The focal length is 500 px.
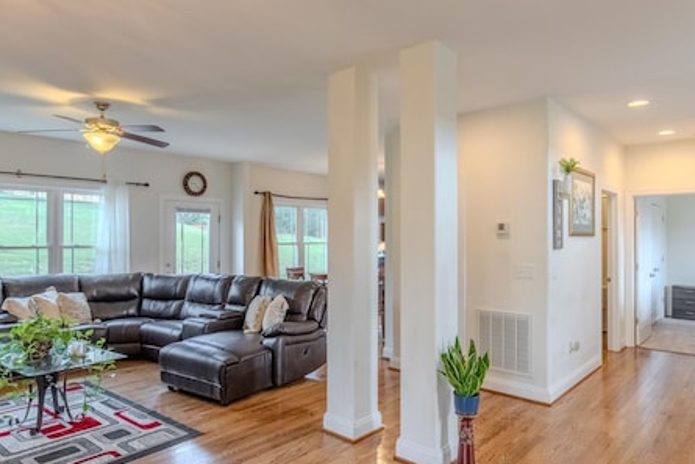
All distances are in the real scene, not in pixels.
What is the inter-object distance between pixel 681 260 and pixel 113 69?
9037 mm

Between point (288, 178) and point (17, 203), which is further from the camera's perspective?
point (288, 178)

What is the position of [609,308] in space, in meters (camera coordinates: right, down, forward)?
(3.31, 0.95, 6.23)

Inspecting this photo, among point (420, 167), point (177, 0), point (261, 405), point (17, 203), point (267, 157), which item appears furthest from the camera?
point (267, 157)

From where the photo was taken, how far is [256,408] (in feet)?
14.0

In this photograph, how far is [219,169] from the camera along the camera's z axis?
27.7ft

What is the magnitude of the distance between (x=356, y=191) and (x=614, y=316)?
4.40m

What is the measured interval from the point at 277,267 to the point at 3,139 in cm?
427

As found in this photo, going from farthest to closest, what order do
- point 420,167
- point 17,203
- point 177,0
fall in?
1. point 17,203
2. point 420,167
3. point 177,0

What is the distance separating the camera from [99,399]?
14.7 ft

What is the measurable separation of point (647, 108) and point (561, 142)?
90 cm

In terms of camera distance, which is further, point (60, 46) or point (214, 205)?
point (214, 205)

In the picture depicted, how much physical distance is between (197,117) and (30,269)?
3.19 meters

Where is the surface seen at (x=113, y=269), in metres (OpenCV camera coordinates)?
(-3.21, 0.49, 7.11)

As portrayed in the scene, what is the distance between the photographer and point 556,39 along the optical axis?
2.90 m

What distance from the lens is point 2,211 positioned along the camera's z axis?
6271 mm

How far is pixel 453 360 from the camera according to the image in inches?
119

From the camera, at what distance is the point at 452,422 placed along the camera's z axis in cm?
320

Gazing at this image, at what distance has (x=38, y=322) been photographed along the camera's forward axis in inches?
151

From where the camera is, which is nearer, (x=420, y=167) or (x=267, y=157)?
(x=420, y=167)

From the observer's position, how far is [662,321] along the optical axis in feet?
26.5

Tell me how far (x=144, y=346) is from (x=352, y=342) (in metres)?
3.36

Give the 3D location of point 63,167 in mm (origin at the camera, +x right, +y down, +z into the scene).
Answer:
(-3711, -858, 6697)
